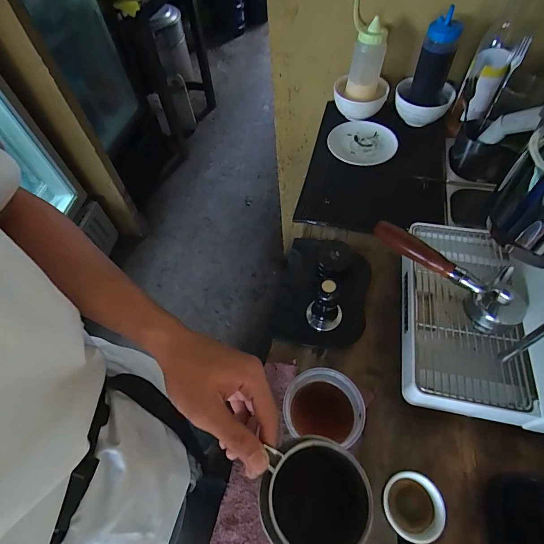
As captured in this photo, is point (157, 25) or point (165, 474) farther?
point (157, 25)

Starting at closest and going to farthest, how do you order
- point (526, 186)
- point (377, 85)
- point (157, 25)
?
point (526, 186) → point (377, 85) → point (157, 25)

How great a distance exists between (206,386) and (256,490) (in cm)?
24.6

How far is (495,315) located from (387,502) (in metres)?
0.27

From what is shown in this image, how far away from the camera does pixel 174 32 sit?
206.7 cm

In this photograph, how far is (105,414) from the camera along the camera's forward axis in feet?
1.03

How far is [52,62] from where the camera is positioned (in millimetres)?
1015

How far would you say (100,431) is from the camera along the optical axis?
302 millimetres

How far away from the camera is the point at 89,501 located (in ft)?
0.88

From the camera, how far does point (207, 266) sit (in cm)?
156.3

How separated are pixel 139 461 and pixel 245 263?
1.26 metres

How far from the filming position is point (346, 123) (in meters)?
0.85

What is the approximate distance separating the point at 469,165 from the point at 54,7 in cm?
149.6

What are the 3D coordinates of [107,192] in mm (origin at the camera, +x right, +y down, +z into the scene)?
(-687, -330, 1418)

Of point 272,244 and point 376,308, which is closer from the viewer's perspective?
point 376,308

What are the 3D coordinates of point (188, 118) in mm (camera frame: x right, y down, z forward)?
(-479, -882, 1948)

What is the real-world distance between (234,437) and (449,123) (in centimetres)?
87.0

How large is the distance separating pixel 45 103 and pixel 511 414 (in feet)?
4.56

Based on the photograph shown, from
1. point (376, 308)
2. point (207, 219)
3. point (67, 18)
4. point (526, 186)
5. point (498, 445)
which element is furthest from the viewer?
point (207, 219)

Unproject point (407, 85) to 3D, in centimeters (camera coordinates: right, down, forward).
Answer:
(34.0, -46.9, 85.6)

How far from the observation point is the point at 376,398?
48.2 centimetres

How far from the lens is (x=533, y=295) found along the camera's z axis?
0.44m

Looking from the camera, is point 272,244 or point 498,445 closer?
point 498,445
